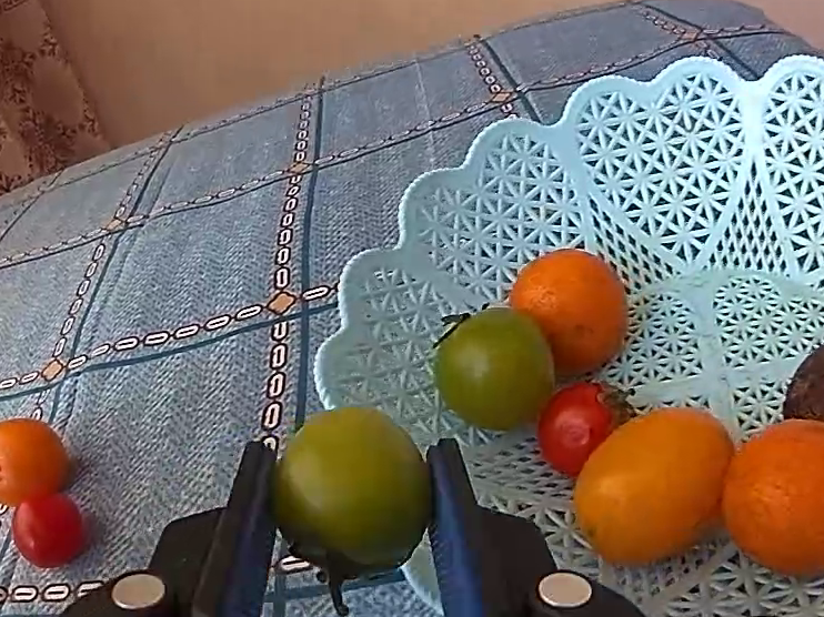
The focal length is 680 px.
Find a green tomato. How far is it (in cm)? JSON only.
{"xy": [490, 368], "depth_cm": 18.7}
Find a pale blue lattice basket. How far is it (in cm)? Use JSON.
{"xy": [792, 209], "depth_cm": 21.1}
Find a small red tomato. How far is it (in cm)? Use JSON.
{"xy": [46, 524], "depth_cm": 22.1}
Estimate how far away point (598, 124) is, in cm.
24.7
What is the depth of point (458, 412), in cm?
19.7
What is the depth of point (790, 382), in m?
0.161
